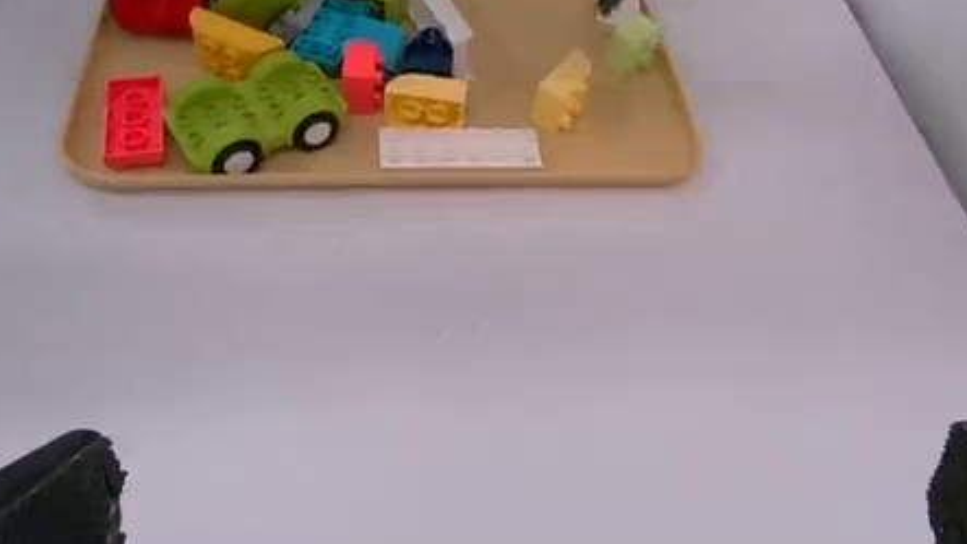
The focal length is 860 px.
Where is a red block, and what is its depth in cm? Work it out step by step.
Position in the image: (134, 138)
Endpoints: (105, 121), (162, 121)
Span in the image = 162 − 105 = 57 px
Physical span ≈ 3.3 cm
Depth = focal length × physical span ÷ span in the image = 860 × 3.3 ÷ 57 = 49.8 cm
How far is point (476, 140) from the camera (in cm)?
52.0
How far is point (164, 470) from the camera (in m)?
0.371
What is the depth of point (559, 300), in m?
0.463
